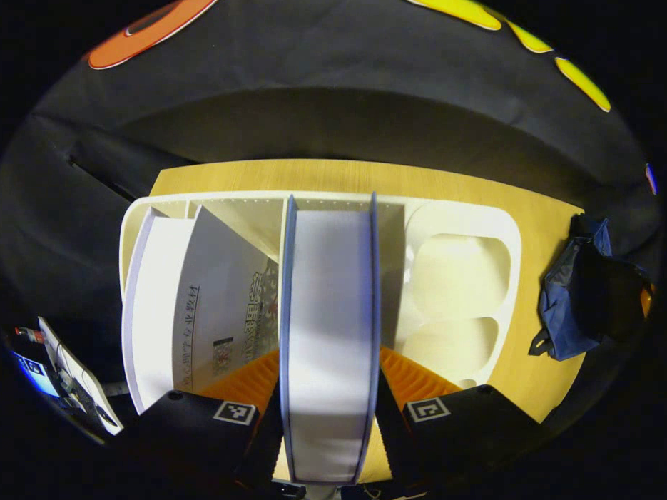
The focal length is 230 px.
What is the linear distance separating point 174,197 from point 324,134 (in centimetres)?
25.4

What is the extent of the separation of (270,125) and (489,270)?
36.2 centimetres

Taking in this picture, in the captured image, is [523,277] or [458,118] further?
[523,277]

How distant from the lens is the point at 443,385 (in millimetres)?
78

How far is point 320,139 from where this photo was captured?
33.1 centimetres

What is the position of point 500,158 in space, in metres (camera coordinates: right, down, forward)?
(0.283, -0.176, 0.274)

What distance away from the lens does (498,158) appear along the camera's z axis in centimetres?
27.6

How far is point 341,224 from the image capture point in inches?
4.14

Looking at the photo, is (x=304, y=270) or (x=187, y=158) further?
(x=187, y=158)

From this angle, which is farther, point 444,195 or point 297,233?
point 444,195

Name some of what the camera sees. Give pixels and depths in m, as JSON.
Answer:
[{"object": "upright book", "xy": [328, 328], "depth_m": 0.091}, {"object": "bookshelf", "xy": [458, 228], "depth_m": 0.141}]

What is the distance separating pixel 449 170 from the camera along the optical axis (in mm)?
357

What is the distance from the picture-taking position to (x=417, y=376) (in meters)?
0.091

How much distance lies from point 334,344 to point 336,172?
1.138 ft

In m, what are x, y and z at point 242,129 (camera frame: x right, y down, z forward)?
(-0.150, -0.228, 0.304)

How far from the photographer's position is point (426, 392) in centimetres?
7.5

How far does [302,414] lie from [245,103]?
1.245ft

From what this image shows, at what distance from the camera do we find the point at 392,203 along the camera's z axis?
14.7cm
